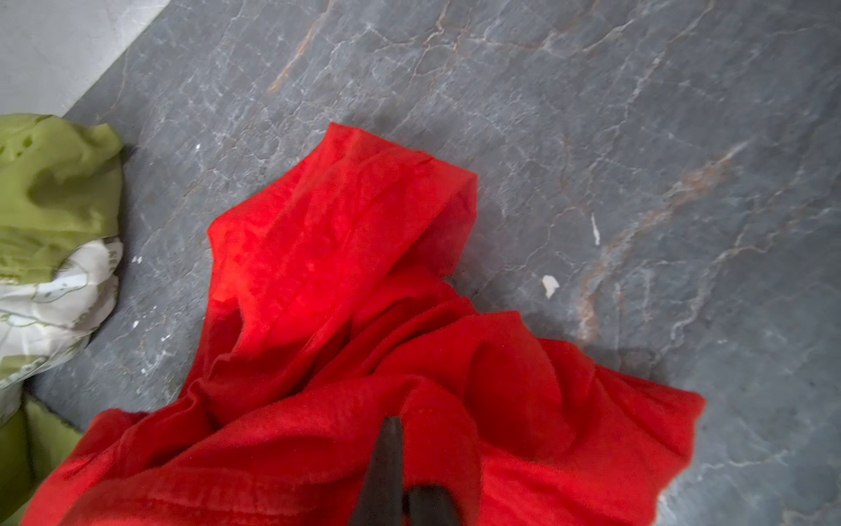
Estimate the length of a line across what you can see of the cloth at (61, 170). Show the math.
Real span ≈ 10.3 cm
Opposite edges: (61, 119), (61, 262)
Apparent span = 262 − 119 = 143 px
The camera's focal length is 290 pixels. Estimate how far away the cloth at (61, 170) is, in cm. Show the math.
Depth = focal length × real span / apparent span = 290 × 10.3 / 143 = 20.9 cm
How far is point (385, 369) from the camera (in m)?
0.115
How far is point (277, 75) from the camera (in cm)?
23.0
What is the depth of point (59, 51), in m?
0.308
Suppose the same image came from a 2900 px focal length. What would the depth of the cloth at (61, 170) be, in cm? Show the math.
Depth = focal length × real span / apparent span = 2900 × 10.3 / 143 = 208.9 cm
